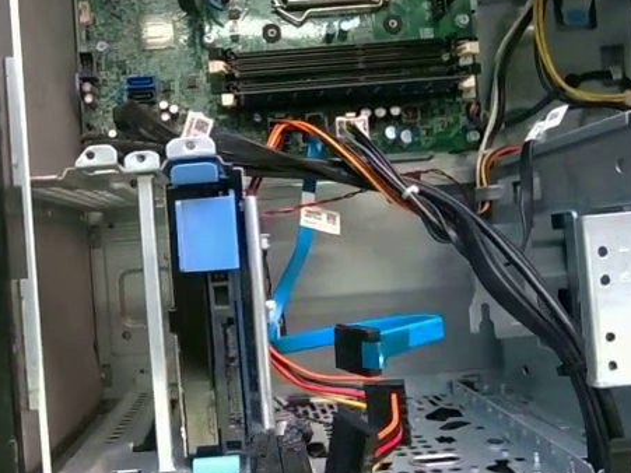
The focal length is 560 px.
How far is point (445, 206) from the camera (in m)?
0.280
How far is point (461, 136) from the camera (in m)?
0.339
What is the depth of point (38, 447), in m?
0.190
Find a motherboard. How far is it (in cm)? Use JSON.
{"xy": [252, 13], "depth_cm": 34.0}
